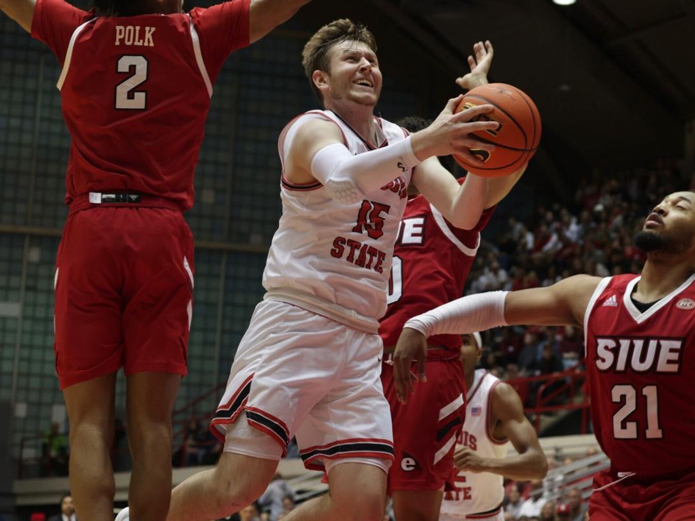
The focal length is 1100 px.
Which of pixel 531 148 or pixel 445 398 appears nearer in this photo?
pixel 531 148

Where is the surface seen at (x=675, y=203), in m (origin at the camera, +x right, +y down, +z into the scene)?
(1.58, -0.28, 5.28)

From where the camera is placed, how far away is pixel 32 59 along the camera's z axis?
933 inches

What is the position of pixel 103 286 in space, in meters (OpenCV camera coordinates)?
(-0.91, 0.10, 4.10)

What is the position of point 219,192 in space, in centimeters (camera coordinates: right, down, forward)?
(-282, -150, 2418)

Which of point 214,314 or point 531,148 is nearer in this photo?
point 531,148

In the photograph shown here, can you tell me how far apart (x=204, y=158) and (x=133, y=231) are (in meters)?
20.3

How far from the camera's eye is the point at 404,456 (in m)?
5.59

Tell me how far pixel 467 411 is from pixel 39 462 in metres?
16.4

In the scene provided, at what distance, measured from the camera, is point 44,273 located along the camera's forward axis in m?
23.3

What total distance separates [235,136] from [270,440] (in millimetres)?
20212

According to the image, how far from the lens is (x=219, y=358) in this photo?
2345cm

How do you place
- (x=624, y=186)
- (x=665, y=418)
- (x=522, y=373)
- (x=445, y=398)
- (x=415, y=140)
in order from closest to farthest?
(x=415, y=140)
(x=665, y=418)
(x=445, y=398)
(x=522, y=373)
(x=624, y=186)

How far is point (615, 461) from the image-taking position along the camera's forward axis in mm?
4972

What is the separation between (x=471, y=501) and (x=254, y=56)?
1849cm

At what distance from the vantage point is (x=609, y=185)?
23.1 m

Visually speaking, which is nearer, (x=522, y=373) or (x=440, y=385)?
(x=440, y=385)

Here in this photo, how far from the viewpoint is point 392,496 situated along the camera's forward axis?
582cm

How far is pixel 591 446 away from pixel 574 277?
10.1 meters

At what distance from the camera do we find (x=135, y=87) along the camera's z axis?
13.9 feet

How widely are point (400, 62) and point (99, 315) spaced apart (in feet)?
72.1

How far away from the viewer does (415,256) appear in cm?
596

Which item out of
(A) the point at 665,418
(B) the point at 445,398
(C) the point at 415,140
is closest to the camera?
(C) the point at 415,140
